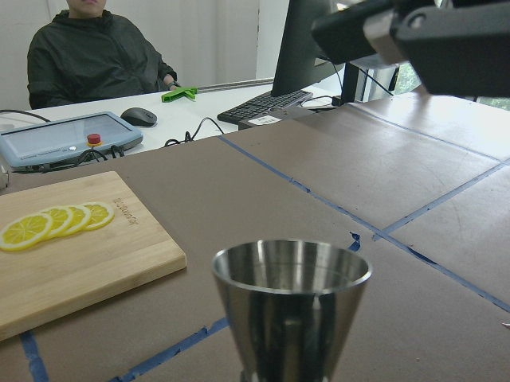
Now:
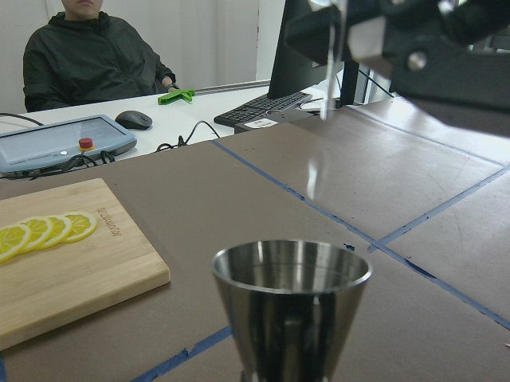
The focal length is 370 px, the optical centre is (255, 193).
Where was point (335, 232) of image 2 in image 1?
[341, 223]
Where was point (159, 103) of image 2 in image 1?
[163, 100]
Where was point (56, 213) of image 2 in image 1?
[74, 203]
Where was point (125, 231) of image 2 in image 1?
[141, 220]
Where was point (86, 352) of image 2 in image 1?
[111, 330]
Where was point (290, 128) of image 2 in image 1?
[294, 124]
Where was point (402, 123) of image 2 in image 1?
[402, 120]
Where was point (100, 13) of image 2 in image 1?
[104, 12]
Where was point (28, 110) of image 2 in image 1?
[32, 107]
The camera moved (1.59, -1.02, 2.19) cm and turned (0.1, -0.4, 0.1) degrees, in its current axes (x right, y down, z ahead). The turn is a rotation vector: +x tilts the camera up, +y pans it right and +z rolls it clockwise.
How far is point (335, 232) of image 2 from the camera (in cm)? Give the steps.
In image 1: (341, 223)
Lens distortion: small
Without the rotation = (341, 223) rotated by (-0.1, 0.4, -0.1) degrees = (344, 224)
Disparity in x = 344 - 335 = 9 px, too small to triangulate
Depth by eye: about 48.0 cm
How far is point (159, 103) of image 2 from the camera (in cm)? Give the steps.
In image 1: (163, 100)
Lens distortion: small
Without the rotation = (163, 100) rotated by (-0.1, 0.4, -0.1) degrees = (166, 101)
Disparity in x = 166 - 159 = 7 px, too small to triangulate
Depth by eye: about 124.8 cm
